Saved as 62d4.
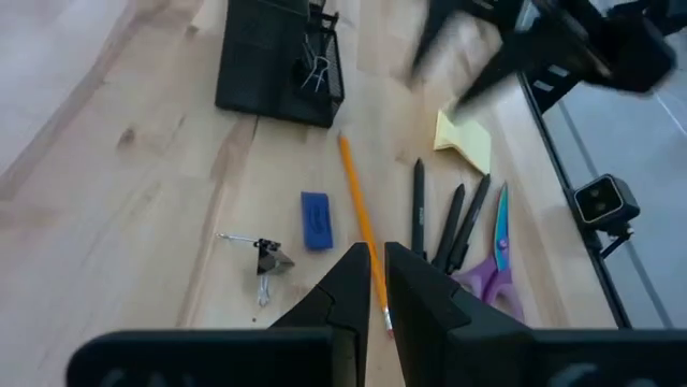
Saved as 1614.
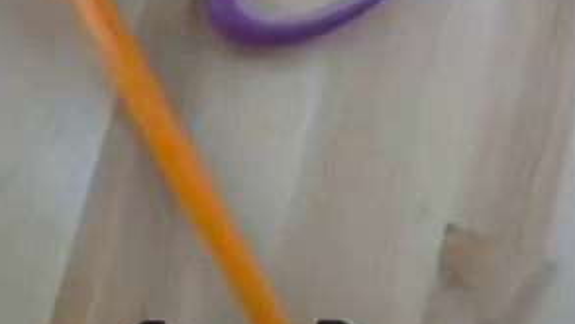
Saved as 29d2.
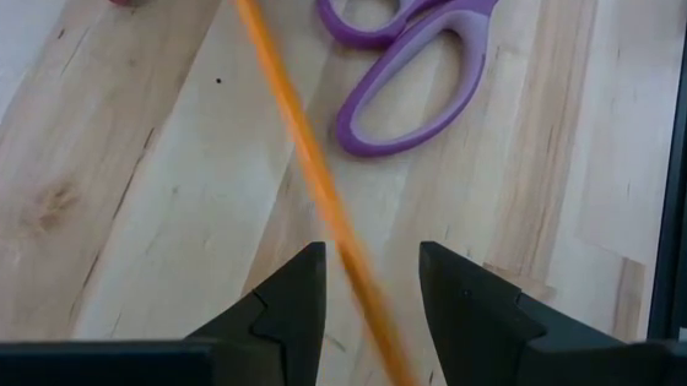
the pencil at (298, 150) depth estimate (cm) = 14.8
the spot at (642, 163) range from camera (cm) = 20.5
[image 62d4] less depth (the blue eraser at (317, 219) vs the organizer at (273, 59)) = blue eraser
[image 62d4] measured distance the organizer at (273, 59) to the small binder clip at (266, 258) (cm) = 21.0
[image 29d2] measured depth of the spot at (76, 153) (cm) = 12.5
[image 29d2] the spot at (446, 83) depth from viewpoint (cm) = 17.1
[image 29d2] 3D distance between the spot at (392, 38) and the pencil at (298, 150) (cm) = 5.9
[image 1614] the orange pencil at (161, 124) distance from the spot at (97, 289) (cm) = 3.8
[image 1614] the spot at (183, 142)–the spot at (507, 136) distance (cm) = 9.3
